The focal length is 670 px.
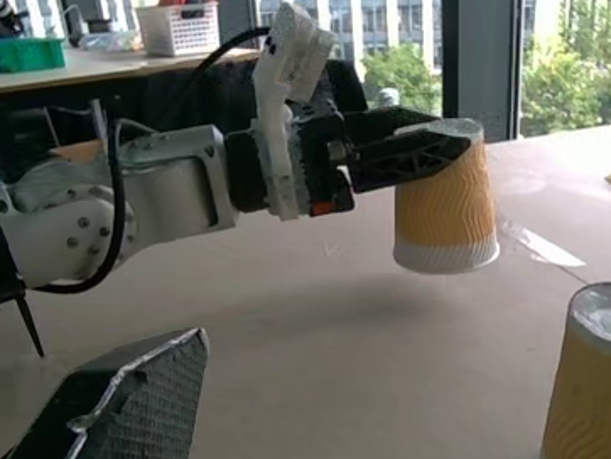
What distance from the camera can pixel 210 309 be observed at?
18.16 inches

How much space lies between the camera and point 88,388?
0.075 metres

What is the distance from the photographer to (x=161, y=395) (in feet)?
0.278

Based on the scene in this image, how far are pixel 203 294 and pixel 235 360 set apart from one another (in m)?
0.098

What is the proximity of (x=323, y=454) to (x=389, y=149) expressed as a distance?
6.77 inches

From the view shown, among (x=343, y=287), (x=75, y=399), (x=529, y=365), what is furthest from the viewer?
(x=343, y=287)

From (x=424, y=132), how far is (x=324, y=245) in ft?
0.592

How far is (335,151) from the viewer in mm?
379

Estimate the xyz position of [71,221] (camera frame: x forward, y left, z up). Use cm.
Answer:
(36.3, 12.0, 0.3)

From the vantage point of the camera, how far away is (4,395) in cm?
39.6

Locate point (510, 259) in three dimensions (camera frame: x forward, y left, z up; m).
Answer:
(0.484, -0.153, -0.022)

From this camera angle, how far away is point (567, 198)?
0.595 metres

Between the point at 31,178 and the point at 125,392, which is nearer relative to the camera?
the point at 125,392

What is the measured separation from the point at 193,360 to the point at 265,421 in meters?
0.258

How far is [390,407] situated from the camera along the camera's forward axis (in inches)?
13.31

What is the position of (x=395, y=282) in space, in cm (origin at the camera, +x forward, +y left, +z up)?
(46.5, -6.4, -3.8)

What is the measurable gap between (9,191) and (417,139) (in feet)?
0.724

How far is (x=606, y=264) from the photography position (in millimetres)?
459

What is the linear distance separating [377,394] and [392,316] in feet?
0.260

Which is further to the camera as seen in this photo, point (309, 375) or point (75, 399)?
point (309, 375)

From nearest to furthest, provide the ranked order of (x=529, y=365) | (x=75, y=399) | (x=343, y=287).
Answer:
(x=75, y=399) < (x=529, y=365) < (x=343, y=287)

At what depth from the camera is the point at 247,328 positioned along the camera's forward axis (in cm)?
42.9

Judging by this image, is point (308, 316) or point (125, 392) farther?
point (308, 316)
